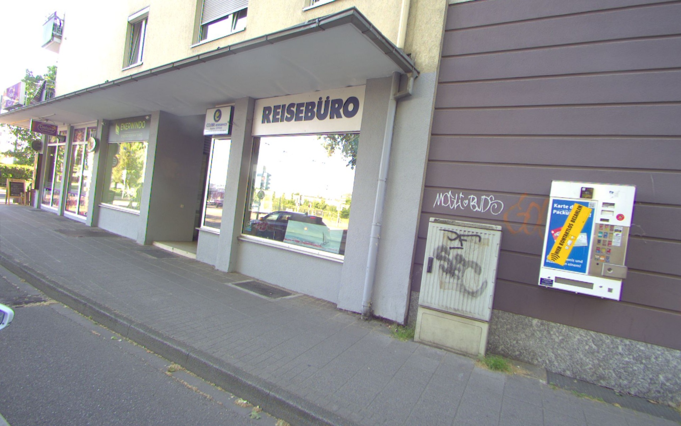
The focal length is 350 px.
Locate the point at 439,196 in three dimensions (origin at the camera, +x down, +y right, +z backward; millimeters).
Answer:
(-308, 1191, -4266)

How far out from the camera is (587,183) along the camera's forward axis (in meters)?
3.57

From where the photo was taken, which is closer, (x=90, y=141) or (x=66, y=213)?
(x=90, y=141)

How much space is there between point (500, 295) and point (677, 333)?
1.48 metres

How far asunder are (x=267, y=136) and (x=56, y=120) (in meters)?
10.3

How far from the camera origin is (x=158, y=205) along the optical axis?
864 centimetres

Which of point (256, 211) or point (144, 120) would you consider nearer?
point (256, 211)

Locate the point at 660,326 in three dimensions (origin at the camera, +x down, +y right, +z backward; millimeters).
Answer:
(927, 2952, -3246)

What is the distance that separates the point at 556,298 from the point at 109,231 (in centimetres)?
1105

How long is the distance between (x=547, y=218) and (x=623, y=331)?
4.00 ft

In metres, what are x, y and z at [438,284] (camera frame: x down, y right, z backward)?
(0.66, 1.07, -3.90)

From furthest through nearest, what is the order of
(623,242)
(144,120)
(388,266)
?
(144,120) → (388,266) → (623,242)

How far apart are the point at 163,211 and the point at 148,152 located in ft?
4.64

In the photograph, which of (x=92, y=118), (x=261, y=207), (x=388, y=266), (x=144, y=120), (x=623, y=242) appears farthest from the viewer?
(x=92, y=118)

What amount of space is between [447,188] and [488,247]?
88 centimetres

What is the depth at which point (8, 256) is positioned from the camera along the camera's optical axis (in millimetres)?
6082

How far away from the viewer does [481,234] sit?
372cm

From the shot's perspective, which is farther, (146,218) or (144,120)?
(144,120)

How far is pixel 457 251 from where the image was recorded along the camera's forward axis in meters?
3.83

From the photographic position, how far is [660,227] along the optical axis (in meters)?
3.31

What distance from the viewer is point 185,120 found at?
8941 mm

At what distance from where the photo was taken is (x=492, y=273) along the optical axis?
3649 mm

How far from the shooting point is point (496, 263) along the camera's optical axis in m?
3.64
